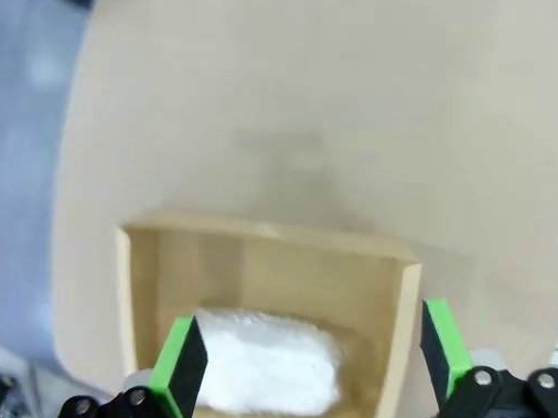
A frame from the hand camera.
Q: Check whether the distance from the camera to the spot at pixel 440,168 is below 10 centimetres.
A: No
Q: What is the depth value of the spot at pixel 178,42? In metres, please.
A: Roughly 0.366 metres from the viewpoint.
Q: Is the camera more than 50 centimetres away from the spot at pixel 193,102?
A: No
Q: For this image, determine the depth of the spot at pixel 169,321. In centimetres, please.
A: The spot at pixel 169,321 sits about 40.9 centimetres away.
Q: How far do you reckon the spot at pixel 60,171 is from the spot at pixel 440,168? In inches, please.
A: About 15.8 inches, straight-line.
